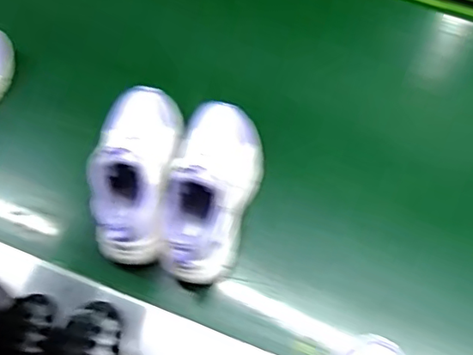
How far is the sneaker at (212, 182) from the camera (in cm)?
66.9
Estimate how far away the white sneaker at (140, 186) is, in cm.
67.5
